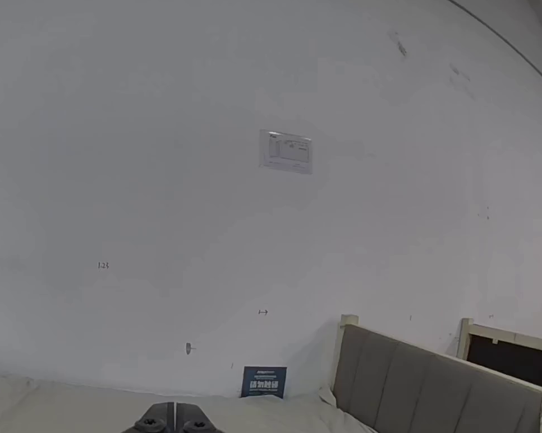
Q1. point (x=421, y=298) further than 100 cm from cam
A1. Yep.

